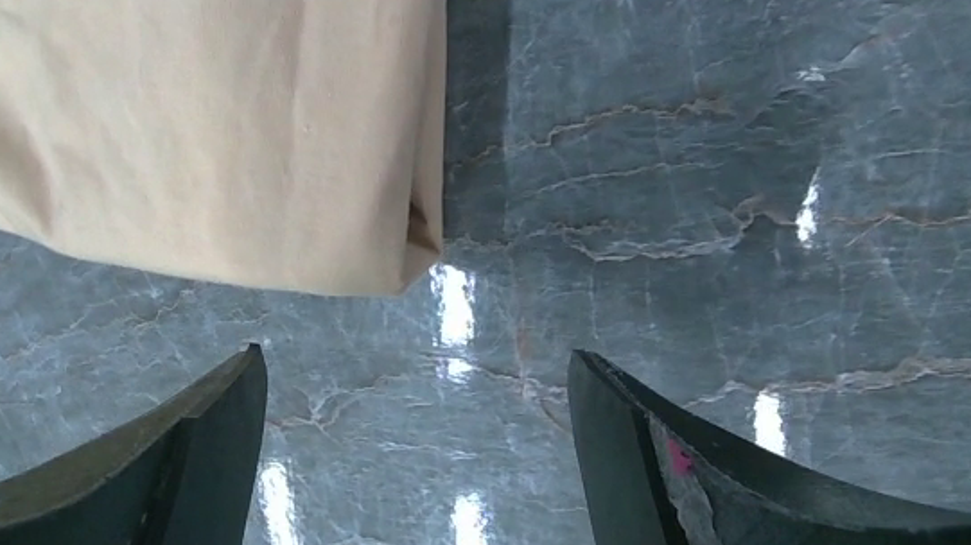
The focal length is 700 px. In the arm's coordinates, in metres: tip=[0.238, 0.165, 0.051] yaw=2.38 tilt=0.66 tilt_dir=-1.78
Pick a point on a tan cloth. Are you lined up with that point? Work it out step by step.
Tan cloth: at (155, 52)
Where the gripper would land if lowered vertically: (473, 305)
Error right in the image ≈ -0.071 m
Error up in the image ≈ 0.063 m
Image right, in the arm's axes = (cos(yaw), sin(yaw)) = (cos(2.38), sin(2.38)) = (-0.724, 0.690)
Image up, in the arm's axes = (-sin(yaw), cos(yaw)) = (-0.690, -0.724)
Move = error right × image right + error up × image up = -0.071 × (-0.724, 0.690) + 0.063 × (-0.690, -0.724) = (0.008, -0.095) m
Goal = tip + move = (0.238, 0.165) + (0.008, -0.095) = (0.246, 0.070) m
Distance to move = √(0.008² + (-0.095)²) = 0.095 m
Lined up (within 0.02 m)? 0.095 ≥ 0.02, so no
